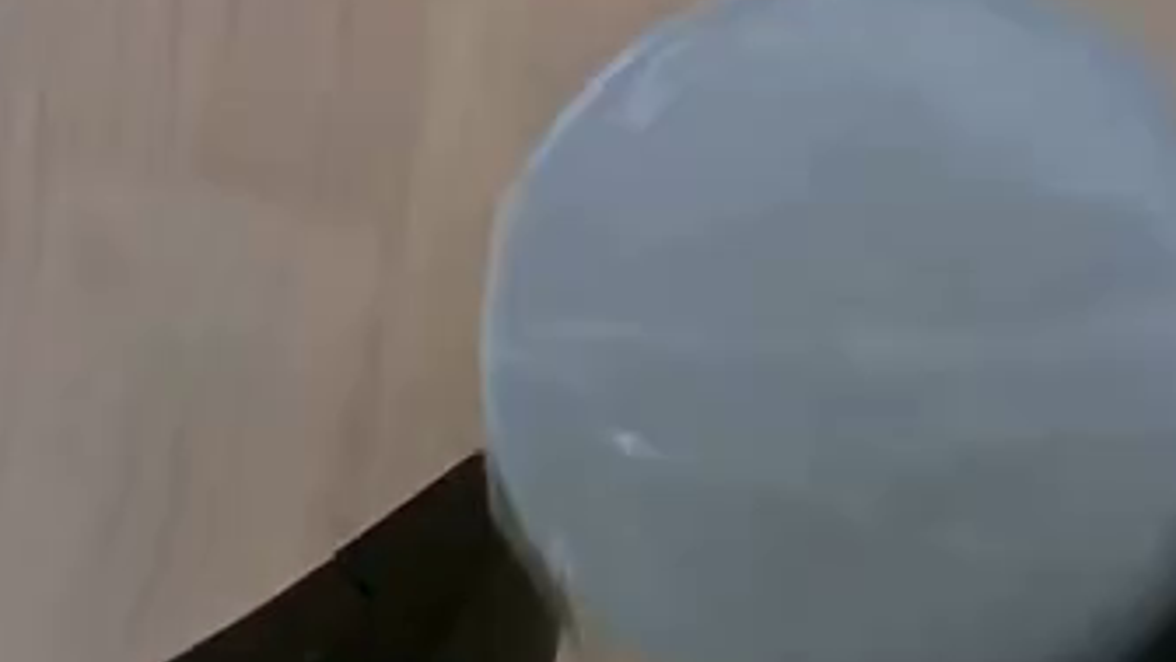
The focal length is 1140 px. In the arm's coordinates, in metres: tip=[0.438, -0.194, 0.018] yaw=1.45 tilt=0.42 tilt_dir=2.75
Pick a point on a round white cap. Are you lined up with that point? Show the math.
Round white cap: at (866, 327)
Where the gripper would land: (754, 481)
Error right in the picture ≈ 0.000 m
Error up in the picture ≈ 0.014 m
Picture right, in the arm's axes = (cos(yaw), sin(yaw)) = (cos(1.45), sin(1.45)) = (0.121, 0.993)
Picture up, in the arm's axes = (-sin(yaw), cos(yaw)) = (-0.993, 0.121)
Move = error right · picture right + error up · picture up = 0.000 · (0.121, 0.993) + 0.014 · (-0.993, 0.121) = (-0.014, 0.002) m
Goal = tip + move = (0.438, -0.194) + (-0.014, 0.002) = (0.424, -0.192) m
Distance to move = √((-0.014)² + 0.002²) = 0.014 m
Lined up (within 0.02 m)? 0.014 < 0.02, so yes
